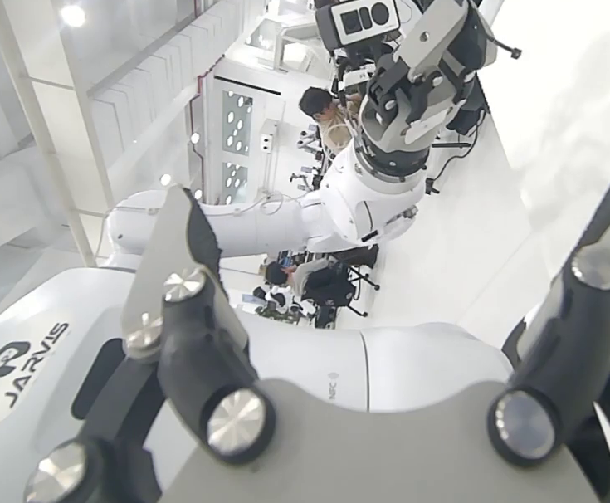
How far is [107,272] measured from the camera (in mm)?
540

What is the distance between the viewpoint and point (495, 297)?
5.902 feet

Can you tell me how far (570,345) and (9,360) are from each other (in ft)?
1.60

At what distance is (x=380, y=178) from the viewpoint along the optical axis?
0.33m

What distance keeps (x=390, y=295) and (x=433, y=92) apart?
3.73 meters

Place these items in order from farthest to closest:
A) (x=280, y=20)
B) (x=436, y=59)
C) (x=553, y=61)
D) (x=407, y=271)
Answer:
1. (x=280, y=20)
2. (x=407, y=271)
3. (x=553, y=61)
4. (x=436, y=59)

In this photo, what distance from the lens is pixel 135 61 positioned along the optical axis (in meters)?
4.73

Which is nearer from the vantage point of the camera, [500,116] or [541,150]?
[541,150]

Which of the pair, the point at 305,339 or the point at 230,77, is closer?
the point at 305,339

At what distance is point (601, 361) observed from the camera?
59 millimetres

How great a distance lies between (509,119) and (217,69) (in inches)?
223.54

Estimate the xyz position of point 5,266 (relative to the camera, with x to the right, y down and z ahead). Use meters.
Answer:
(-3.030, 0.061, 4.850)

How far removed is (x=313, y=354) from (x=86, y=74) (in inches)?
194.11

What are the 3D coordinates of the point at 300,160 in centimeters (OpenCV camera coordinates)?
(-0.1, -138.3, 563.0)

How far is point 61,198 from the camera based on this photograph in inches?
186.59

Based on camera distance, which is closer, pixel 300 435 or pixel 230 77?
pixel 300 435

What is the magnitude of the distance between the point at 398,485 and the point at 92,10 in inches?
204.61

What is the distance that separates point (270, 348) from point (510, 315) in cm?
151.4

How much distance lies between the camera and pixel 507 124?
39.2cm

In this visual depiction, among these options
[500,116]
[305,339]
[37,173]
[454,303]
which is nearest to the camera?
[500,116]

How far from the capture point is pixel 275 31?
5250 mm

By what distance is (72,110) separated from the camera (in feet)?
13.47

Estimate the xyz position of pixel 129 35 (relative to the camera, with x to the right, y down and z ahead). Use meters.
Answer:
(-2.041, -2.583, 4.560)
